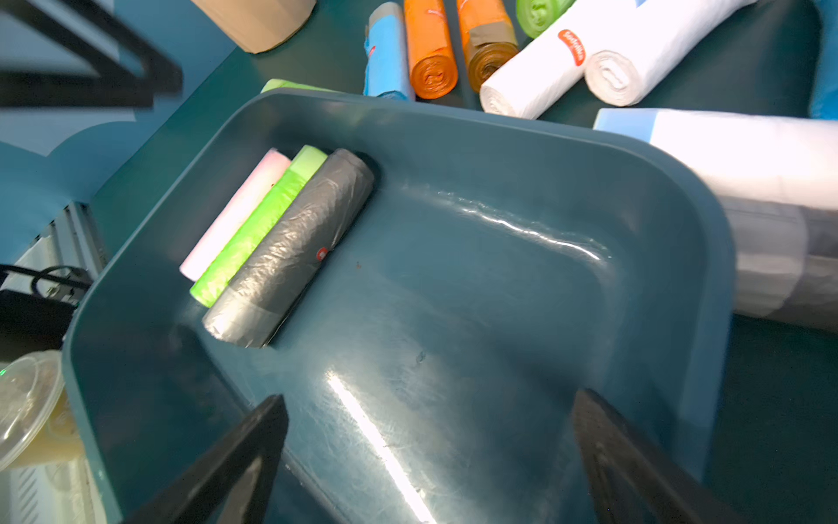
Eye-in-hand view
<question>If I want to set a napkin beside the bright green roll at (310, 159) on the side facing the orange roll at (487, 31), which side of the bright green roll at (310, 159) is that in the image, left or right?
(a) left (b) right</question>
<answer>b</answer>
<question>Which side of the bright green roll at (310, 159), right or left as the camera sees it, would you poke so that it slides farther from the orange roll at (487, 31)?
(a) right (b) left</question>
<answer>a</answer>
